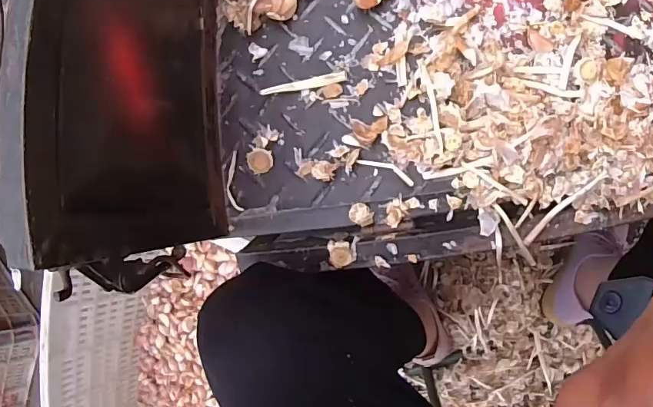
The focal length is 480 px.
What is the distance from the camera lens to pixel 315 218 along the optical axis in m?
0.403

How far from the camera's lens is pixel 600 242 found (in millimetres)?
602

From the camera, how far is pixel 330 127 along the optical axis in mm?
399

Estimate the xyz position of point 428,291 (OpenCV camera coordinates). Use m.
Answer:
(0.153, 0.140, 0.725)

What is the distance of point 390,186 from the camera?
38.6cm

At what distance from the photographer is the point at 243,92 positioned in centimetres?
41.4

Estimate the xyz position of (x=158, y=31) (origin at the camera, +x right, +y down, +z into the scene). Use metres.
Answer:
(-0.139, -0.123, 0.340)

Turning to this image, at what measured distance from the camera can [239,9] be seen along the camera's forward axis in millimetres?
397

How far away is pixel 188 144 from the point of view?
1.214ft

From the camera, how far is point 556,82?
0.354 metres

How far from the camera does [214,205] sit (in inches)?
15.65
